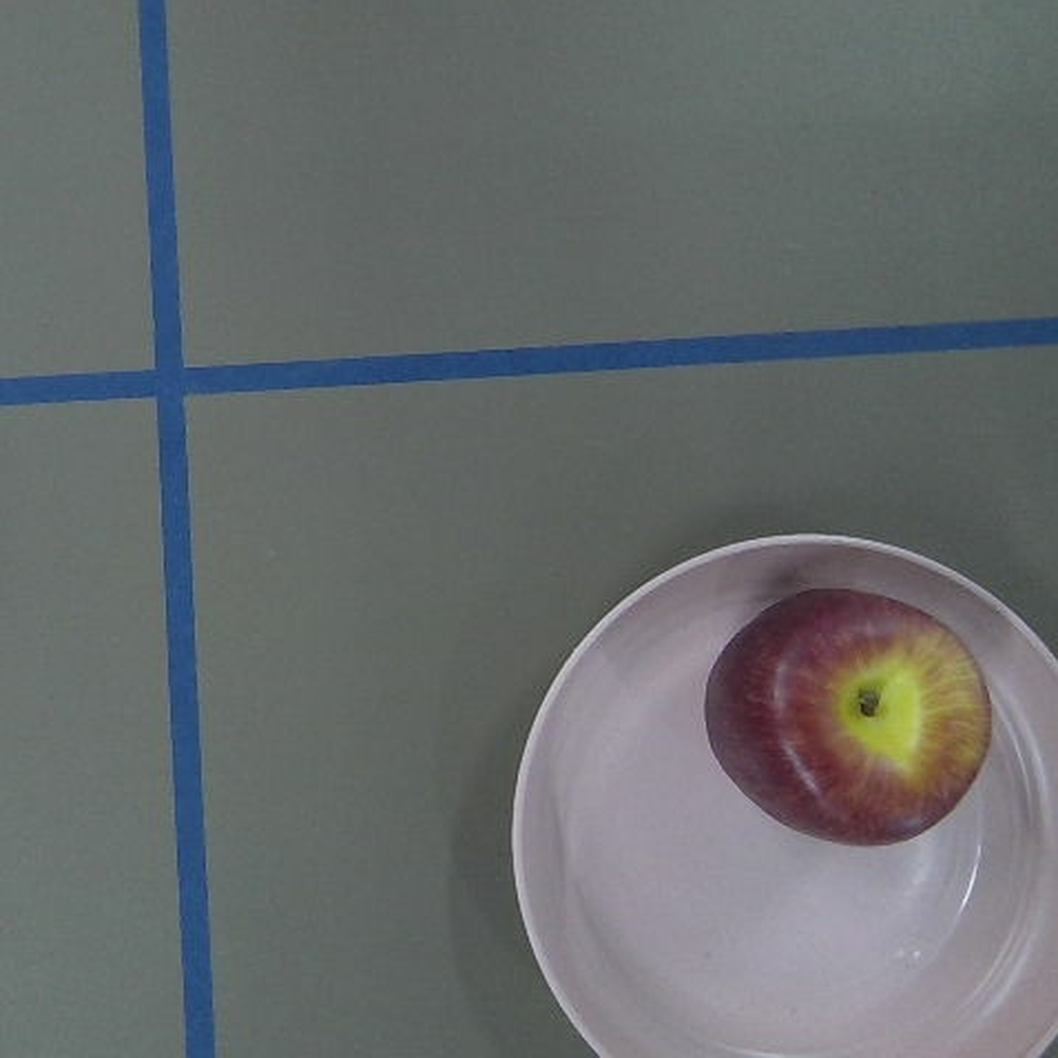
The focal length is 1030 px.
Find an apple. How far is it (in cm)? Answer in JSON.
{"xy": [844, 702], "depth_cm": 30.0}
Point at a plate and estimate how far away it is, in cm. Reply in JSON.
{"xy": [707, 930], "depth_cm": 35.6}
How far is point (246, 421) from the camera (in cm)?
37.7
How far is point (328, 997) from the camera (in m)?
0.364
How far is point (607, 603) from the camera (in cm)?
37.1
